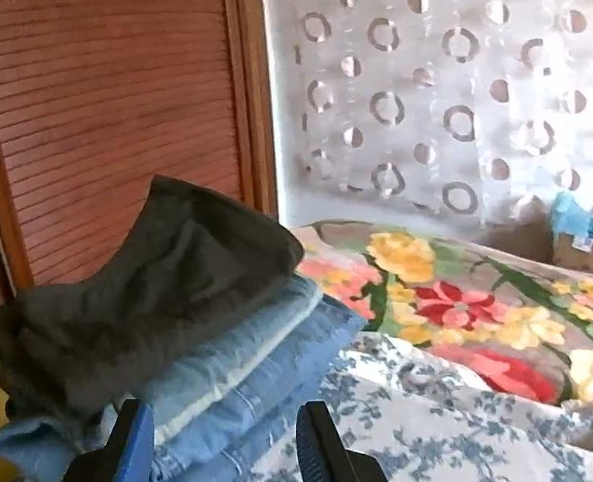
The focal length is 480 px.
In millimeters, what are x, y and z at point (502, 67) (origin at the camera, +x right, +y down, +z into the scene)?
(752, -636, 1551)

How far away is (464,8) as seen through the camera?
154.0 cm

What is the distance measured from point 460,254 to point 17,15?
107.4 centimetres

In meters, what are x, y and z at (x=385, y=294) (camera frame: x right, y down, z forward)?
(0.183, 0.106, 0.972)

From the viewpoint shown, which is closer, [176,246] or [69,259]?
[176,246]

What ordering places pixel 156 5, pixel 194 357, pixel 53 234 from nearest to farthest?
pixel 194 357
pixel 53 234
pixel 156 5

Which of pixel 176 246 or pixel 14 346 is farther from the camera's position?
pixel 176 246

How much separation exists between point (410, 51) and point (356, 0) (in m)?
0.29

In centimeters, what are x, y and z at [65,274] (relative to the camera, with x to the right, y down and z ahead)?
(-40.6, 5.3, 78.1)

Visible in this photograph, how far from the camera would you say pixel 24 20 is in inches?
25.07

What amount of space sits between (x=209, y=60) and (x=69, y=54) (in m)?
0.36

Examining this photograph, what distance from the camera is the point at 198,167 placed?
104.0cm

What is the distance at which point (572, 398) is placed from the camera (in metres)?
0.69

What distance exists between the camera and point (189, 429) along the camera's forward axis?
28.5cm

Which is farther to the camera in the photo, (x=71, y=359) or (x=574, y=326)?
(x=574, y=326)

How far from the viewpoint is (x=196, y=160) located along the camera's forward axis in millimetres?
1030

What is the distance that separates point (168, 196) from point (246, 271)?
0.305 feet

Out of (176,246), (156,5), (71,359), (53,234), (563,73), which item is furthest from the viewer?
(563,73)

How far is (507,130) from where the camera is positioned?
63.89 inches

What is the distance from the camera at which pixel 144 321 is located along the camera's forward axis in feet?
0.91

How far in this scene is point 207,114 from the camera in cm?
103.9

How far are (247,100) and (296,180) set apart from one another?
1033 millimetres

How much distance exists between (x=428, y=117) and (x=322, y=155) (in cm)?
50.6
